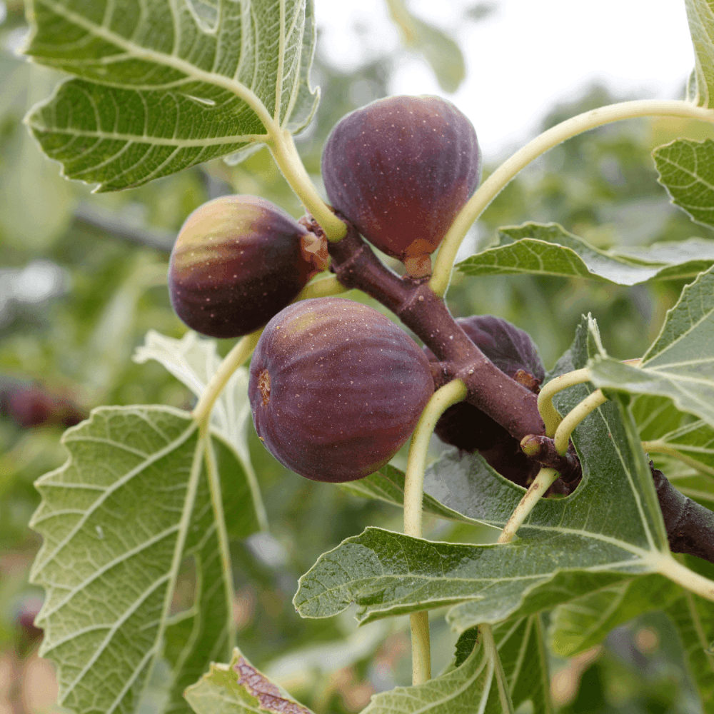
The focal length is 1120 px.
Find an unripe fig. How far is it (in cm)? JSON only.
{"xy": [335, 388], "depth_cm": 26.3}
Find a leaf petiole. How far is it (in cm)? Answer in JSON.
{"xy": [303, 183], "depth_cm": 28.6}
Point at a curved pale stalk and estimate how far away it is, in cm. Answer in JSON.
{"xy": [415, 512], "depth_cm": 26.0}
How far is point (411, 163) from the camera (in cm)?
28.5
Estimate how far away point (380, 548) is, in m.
0.26
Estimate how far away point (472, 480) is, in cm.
29.4
